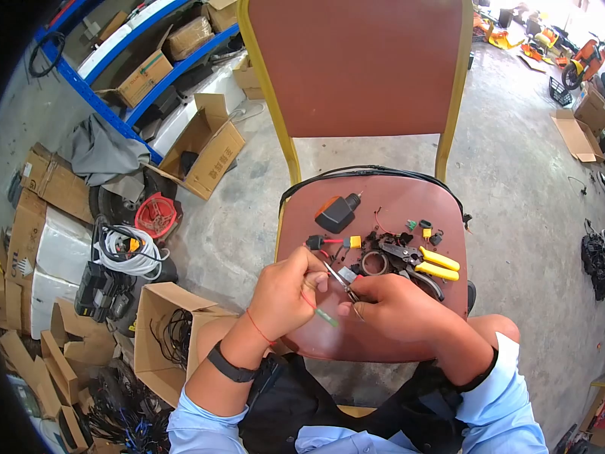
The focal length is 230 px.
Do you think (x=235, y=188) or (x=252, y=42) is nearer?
(x=252, y=42)

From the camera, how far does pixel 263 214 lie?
103.1 centimetres

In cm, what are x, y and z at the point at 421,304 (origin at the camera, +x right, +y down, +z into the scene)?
(12.6, 8.4, 21.5)

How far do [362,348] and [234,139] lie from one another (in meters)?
1.118

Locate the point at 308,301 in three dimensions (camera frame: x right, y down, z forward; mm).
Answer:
(6, 89, 269)

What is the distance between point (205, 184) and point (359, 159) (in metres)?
0.765

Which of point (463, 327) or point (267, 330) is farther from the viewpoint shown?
point (267, 330)

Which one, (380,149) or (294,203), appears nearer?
(294,203)

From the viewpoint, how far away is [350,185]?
1.594 ft

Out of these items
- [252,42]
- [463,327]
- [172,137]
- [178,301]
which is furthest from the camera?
[172,137]

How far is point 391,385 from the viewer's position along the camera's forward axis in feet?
2.221

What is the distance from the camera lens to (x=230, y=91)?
50.18 inches

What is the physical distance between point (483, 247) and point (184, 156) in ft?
5.255

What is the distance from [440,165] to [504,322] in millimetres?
376

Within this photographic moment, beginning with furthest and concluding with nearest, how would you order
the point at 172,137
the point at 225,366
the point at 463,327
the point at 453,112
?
the point at 172,137
the point at 453,112
the point at 225,366
the point at 463,327

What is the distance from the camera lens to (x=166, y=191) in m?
1.165

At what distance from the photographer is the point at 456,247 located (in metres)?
0.382

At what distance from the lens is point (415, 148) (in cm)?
96.1

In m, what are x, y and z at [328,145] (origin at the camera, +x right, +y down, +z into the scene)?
(0.121, -0.396, 1.071)

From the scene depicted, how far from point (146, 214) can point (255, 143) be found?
71.6 cm

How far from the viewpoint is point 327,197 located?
488 millimetres

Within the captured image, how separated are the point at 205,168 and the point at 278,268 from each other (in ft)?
3.177

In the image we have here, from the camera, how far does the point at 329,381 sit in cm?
73.0
